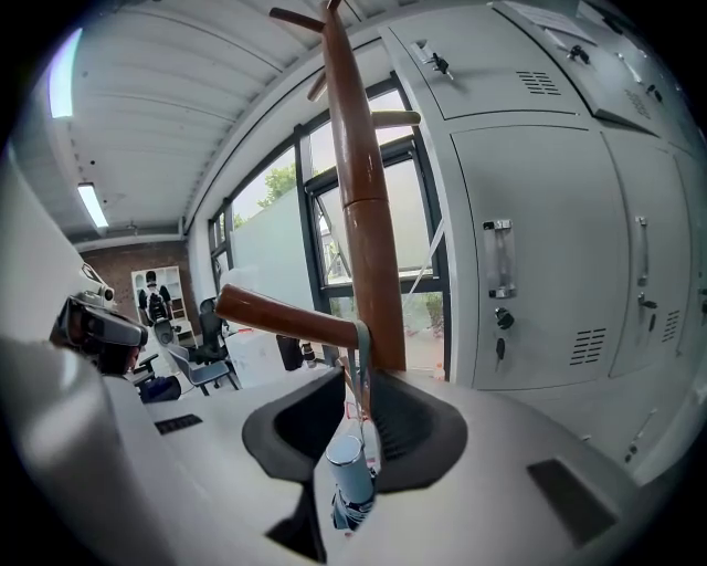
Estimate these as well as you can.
(1) Before I pick it up, is the low peg wider than 3.3cm?
Solution: no
(2) Depth of the low peg from the viewer (cm)? Leave out the unit.
Solution: 7.8
